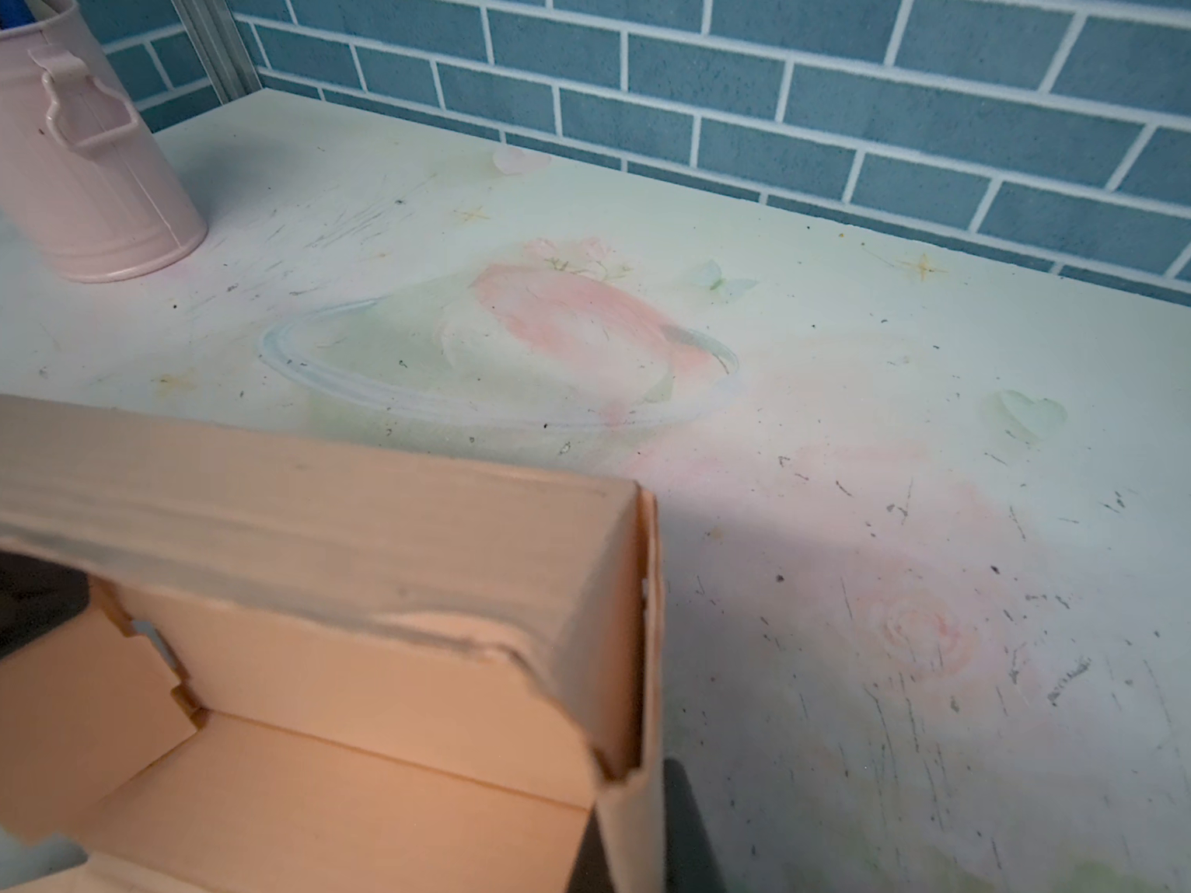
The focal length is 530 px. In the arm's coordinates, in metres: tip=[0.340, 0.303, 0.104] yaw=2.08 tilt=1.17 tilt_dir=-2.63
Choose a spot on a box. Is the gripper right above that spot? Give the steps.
Box: at (330, 807)
Going straight down, the gripper lands at: (633, 861)
Gap right in the picture: about -0.098 m
Gap up in the picture: about 0.011 m
Picture right, in the arm's axes = (cos(yaw), sin(yaw)) = (cos(2.08), sin(2.08)) = (-0.487, 0.873)
Picture up, in the arm's axes = (-sin(yaw), cos(yaw)) = (-0.873, -0.487)
Move = gap right * picture right + gap up * picture up = -0.098 * (-0.487, 0.873) + 0.011 * (-0.873, -0.487) = (0.038, -0.091) m
New position = tip + move = (0.340, 0.303) + (0.038, -0.091) = (0.378, 0.212) m
Distance to move = sqrt(0.038^2 + (-0.091)^2) = 0.099 m
Lined up (within 0.02 m)? 0.099 >= 0.02, so no
